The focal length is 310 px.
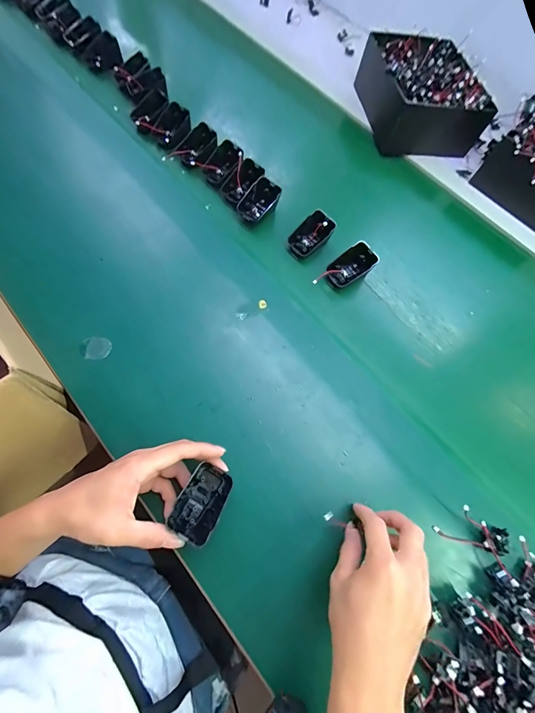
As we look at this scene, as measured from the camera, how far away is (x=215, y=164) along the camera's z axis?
0.505 m

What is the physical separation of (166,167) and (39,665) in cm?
64.8

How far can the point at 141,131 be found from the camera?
20.74 inches

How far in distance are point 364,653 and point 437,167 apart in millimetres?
746

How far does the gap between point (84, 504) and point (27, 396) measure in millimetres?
138

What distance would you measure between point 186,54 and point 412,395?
3.841 feet

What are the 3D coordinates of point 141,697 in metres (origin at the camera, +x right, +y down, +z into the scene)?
(-0.123, 0.333, 0.299)

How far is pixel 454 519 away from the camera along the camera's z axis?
34.4 cm

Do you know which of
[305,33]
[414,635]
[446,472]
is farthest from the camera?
[305,33]

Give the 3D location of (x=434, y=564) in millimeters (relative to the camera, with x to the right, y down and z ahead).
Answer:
(179, 224, 330)

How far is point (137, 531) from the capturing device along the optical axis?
10.45 inches

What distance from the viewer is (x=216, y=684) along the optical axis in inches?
15.32

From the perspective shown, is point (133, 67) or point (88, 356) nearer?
point (88, 356)

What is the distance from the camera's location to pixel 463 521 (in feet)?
1.128

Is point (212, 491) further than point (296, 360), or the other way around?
point (296, 360)

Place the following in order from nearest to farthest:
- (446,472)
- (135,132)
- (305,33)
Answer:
(446,472)
(135,132)
(305,33)

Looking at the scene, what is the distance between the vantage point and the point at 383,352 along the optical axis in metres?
0.421

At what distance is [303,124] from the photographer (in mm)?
607

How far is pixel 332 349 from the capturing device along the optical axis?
0.412 metres

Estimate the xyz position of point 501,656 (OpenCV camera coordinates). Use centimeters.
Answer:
(20.7, 26.6, 27.2)

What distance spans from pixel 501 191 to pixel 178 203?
537 millimetres

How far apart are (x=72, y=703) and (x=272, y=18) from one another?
1.191 metres
